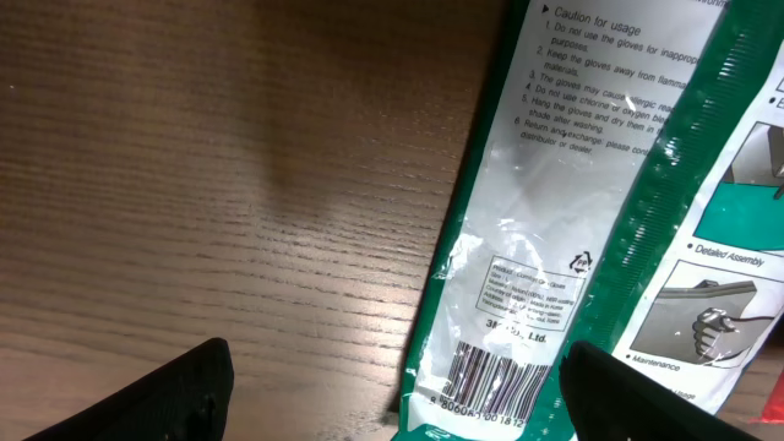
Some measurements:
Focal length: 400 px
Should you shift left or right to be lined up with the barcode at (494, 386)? right
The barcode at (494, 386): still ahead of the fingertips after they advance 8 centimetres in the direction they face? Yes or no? no
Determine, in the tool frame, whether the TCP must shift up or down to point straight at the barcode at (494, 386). down
